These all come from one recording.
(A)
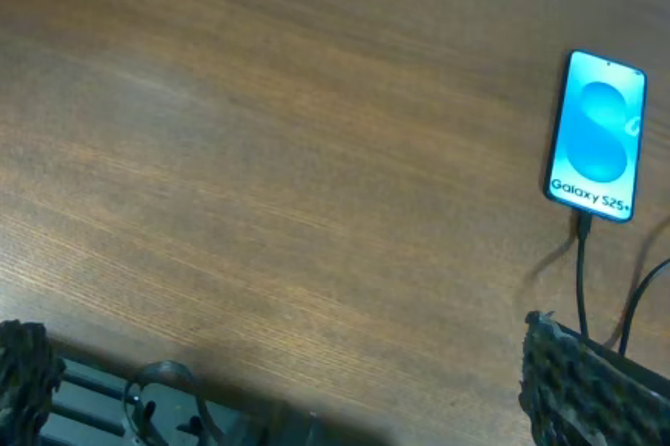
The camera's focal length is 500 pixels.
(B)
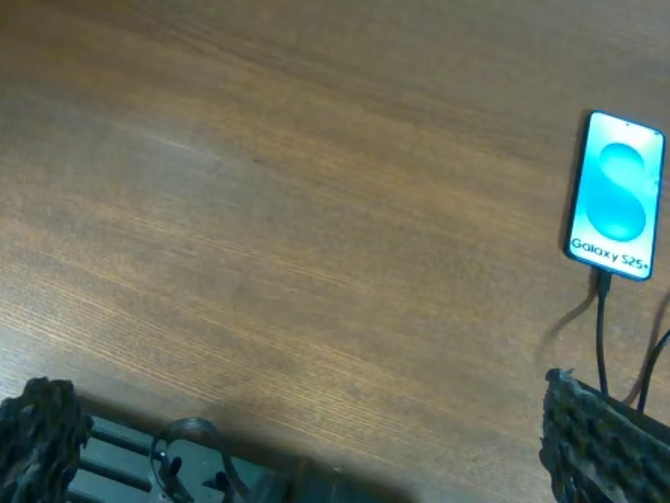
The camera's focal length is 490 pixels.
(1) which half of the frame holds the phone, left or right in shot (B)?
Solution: Right
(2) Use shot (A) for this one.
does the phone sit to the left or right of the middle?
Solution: Right
